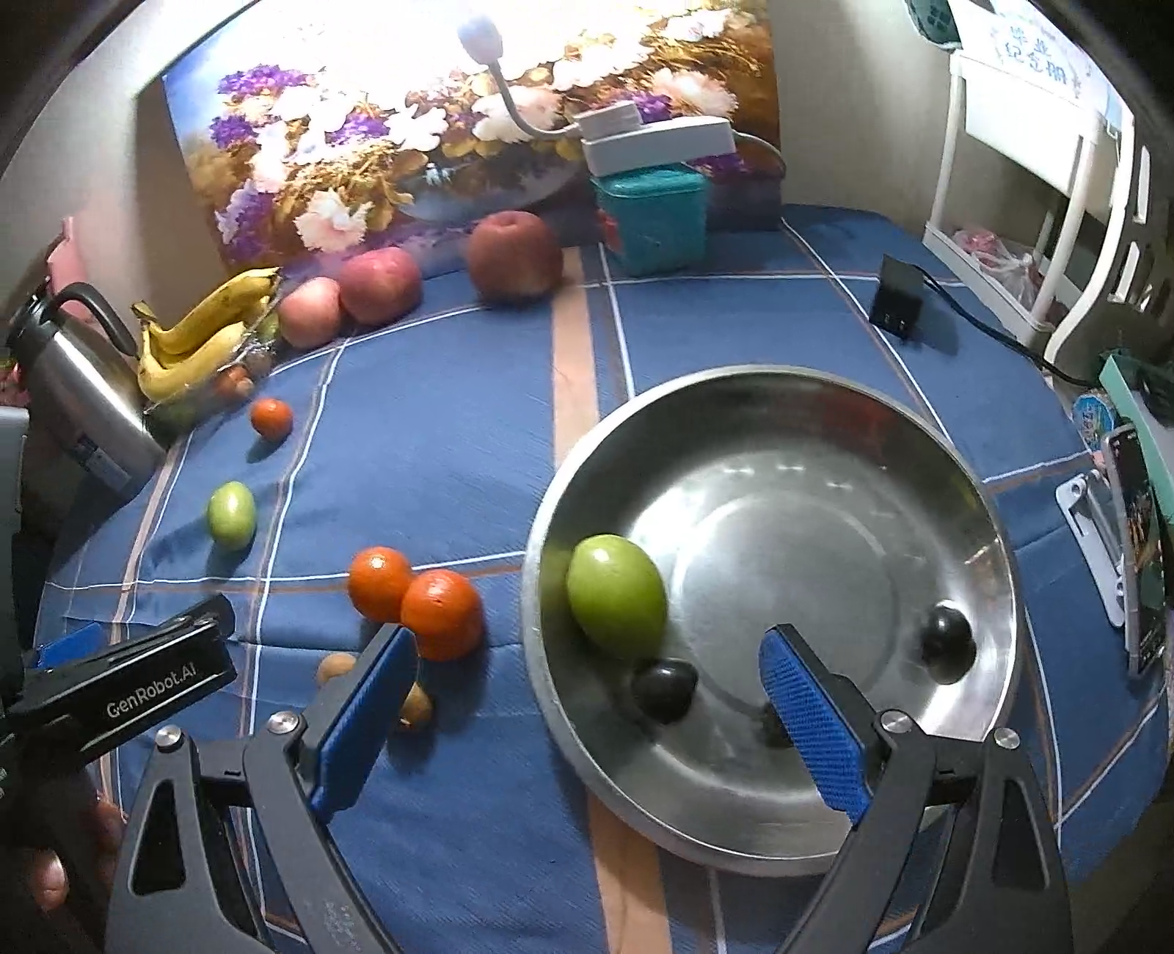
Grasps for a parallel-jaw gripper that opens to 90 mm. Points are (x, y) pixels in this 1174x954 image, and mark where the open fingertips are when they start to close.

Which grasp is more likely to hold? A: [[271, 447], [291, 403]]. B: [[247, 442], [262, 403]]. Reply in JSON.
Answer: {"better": "A", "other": "misses"}

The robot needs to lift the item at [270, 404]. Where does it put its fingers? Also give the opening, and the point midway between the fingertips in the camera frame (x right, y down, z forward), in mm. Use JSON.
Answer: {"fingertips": [[257, 462], [296, 392]], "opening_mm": 71, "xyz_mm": [-246, -64, 295]}

